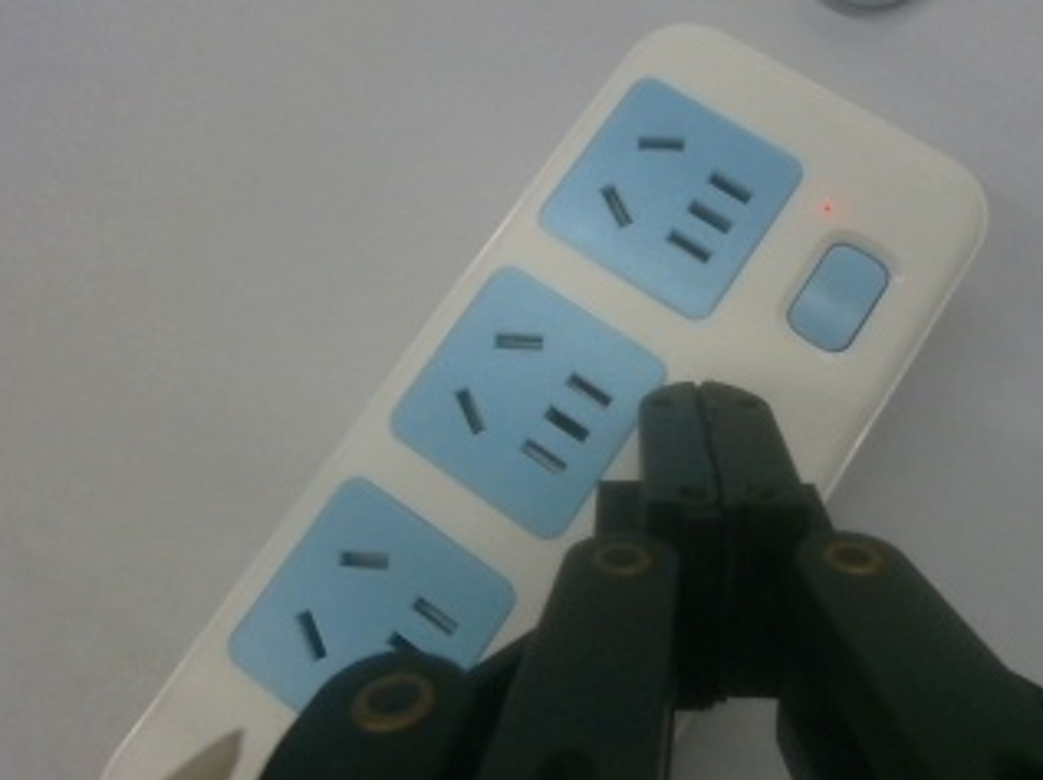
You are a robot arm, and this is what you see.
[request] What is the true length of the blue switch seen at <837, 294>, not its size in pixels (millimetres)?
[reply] Around 18 millimetres, longest side.
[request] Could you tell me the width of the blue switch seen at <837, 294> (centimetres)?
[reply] roughly 1.1 centimetres
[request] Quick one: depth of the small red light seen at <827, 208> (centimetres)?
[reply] That's 11.9 centimetres.
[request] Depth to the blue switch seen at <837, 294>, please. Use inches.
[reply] Roughly 4.5 inches.
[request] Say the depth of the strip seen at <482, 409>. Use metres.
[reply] It's 0.115 metres away.
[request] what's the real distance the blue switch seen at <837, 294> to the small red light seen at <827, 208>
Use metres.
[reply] Estimated: 0.015 metres.
